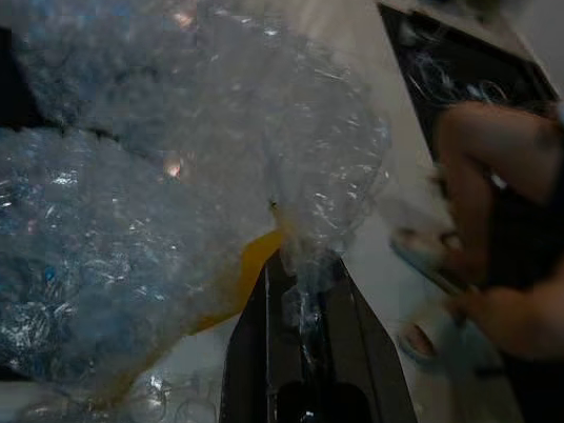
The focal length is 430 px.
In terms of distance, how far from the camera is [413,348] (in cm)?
96.8

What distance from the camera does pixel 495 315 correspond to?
32.90 inches

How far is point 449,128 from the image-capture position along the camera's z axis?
3.134 feet

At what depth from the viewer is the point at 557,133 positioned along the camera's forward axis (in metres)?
0.894

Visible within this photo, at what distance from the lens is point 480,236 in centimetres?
102.4

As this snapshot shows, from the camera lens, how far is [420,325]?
0.983 meters

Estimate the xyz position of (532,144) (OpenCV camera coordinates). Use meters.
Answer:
(0.511, -0.137, 0.897)

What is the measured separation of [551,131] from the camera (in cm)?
89.6

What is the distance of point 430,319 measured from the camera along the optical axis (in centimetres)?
99.5

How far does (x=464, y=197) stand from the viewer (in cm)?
99.3

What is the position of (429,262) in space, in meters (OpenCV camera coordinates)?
(0.368, 0.126, 1.099)

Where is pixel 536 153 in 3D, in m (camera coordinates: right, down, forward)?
(0.517, -0.120, 0.896)
